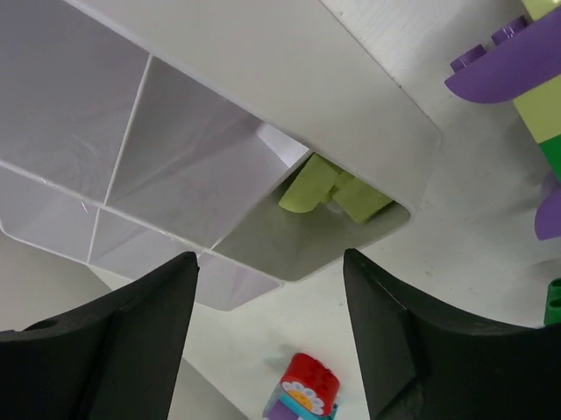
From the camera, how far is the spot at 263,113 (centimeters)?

10.6 cm.

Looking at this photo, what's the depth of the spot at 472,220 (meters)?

0.197 m.

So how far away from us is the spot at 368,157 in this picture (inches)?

5.0 in.

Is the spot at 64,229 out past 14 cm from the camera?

Yes.

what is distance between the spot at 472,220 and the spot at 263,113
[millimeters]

150 mm.

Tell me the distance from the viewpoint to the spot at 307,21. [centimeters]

14.6 cm.

